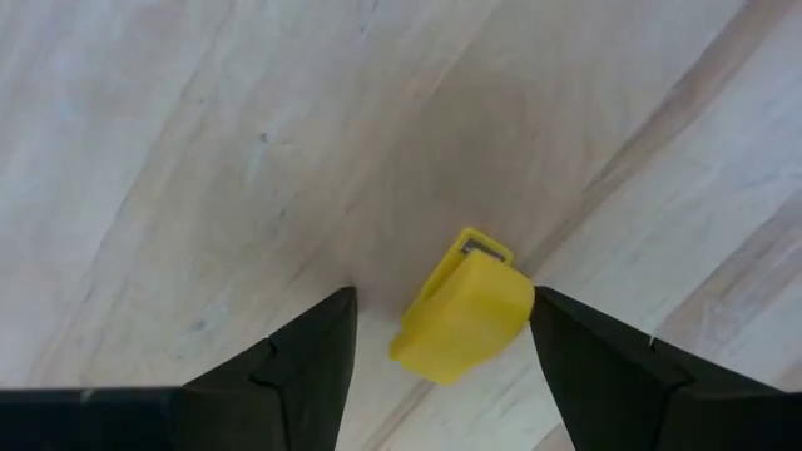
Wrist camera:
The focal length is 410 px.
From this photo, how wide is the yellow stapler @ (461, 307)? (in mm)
About 27 millimeters
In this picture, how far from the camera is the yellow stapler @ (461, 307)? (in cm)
About 9.7 centimeters
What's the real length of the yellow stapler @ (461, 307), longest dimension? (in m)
About 0.042 meters
